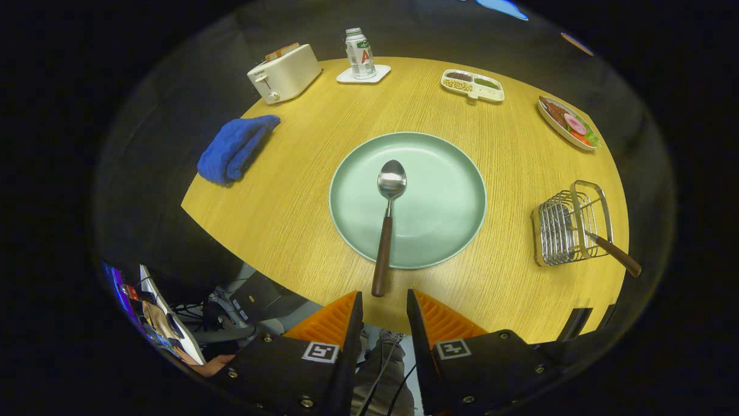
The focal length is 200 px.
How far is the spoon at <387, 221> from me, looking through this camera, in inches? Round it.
9 in
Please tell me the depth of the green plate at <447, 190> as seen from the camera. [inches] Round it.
10 in
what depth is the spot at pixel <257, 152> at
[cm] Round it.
37 cm
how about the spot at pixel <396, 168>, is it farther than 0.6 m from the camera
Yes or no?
no
